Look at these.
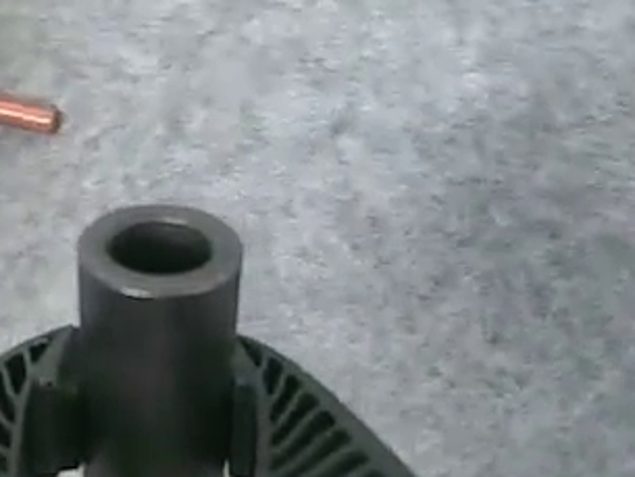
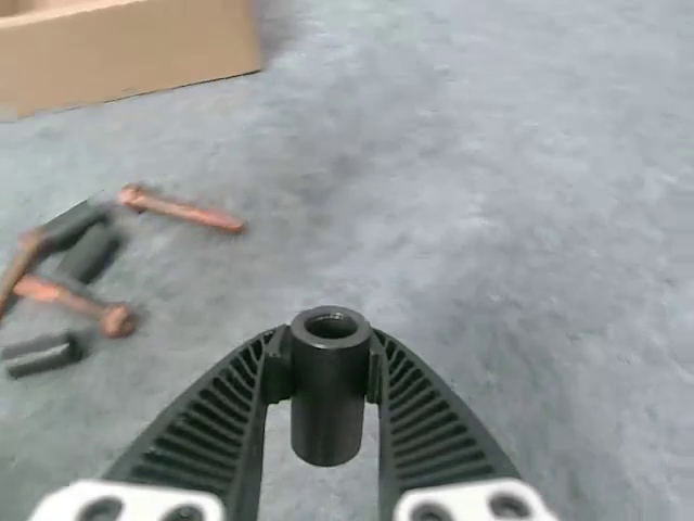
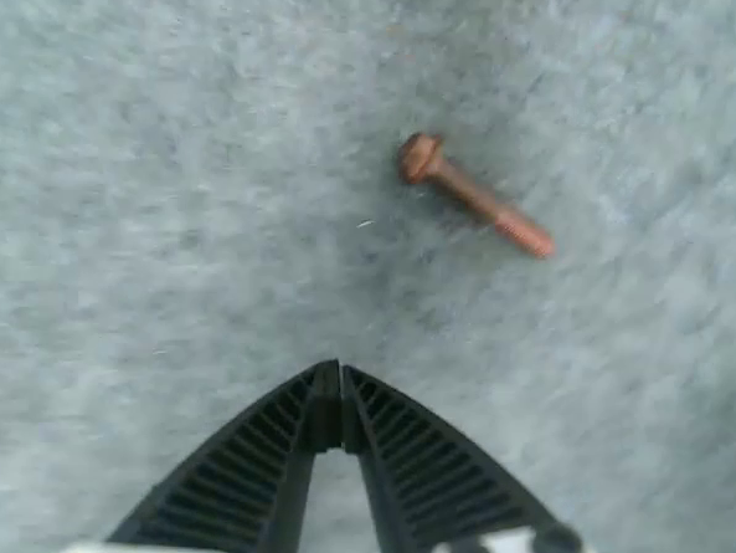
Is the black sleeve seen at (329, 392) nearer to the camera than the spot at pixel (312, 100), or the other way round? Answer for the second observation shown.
The black sleeve seen at (329, 392) is closest.
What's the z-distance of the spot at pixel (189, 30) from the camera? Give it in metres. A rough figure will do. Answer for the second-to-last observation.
About 0.31 m from the camera.
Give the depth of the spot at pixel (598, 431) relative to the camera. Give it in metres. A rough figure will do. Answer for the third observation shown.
About 0.25 m.
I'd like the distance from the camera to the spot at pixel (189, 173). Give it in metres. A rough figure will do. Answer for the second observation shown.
Approximately 0.31 m.
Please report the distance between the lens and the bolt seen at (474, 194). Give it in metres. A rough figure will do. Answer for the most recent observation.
The depth is 0.22 m.
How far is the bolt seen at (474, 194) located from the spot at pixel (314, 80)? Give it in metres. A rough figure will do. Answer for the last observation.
Around 0.07 m.
